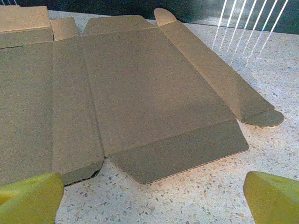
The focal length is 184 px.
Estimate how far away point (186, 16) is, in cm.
39.8
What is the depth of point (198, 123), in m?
0.217
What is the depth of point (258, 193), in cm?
8.1
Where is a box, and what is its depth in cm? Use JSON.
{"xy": [177, 151], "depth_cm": 19.1}
